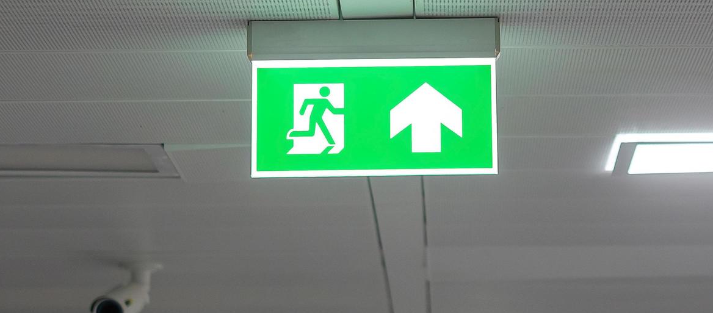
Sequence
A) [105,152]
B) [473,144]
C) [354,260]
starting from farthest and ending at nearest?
[354,260], [105,152], [473,144]

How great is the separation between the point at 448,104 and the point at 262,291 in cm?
303

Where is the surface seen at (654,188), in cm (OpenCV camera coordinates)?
(110, 12, 400)

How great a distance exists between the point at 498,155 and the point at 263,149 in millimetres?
1364

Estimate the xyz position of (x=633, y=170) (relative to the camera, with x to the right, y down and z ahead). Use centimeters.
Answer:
(97, 5, 383)

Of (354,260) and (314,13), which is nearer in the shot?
(314,13)

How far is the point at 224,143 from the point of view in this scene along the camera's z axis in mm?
3713

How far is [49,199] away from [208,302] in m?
1.51

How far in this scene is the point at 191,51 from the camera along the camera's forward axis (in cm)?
311

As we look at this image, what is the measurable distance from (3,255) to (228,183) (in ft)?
4.58

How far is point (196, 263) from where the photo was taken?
5.03m

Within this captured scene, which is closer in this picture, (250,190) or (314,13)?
(314,13)

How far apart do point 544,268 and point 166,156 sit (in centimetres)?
192

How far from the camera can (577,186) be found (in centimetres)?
402

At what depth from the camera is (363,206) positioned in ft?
14.0

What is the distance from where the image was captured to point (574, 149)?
370cm

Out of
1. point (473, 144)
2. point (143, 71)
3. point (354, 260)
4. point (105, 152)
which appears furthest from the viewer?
point (354, 260)

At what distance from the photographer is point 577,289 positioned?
523 centimetres

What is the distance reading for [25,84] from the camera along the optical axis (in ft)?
11.0

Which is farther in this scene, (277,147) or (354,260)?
(354,260)

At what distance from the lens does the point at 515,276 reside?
16.6ft

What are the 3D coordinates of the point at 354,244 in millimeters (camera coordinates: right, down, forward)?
(-8, 375, 4713)

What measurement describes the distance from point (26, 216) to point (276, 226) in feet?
3.15
